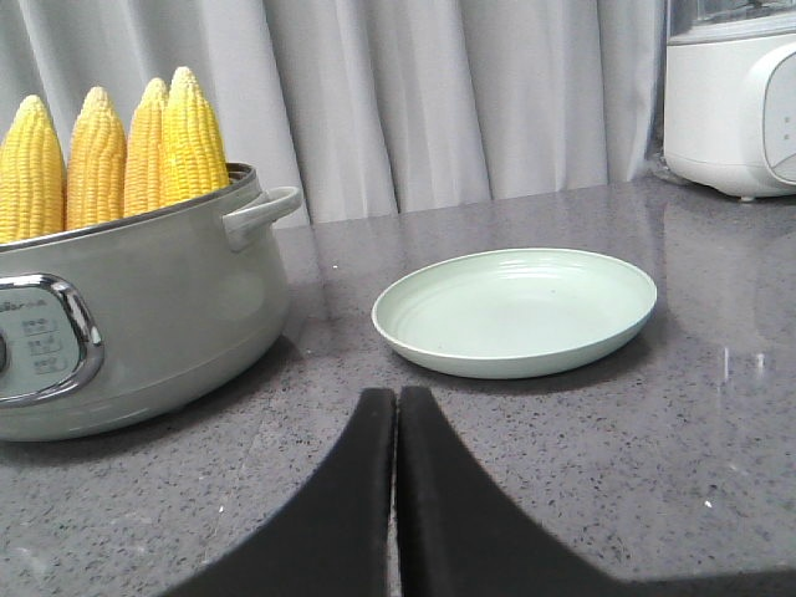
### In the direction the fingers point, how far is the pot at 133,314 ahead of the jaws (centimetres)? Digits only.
22.5

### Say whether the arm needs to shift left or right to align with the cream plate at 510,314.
right

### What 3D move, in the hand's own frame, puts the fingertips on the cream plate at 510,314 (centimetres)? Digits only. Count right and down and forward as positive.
(8.8, 12.0, 32.0)

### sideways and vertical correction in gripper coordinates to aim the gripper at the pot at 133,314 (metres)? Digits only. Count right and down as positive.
(-0.150, 0.076)

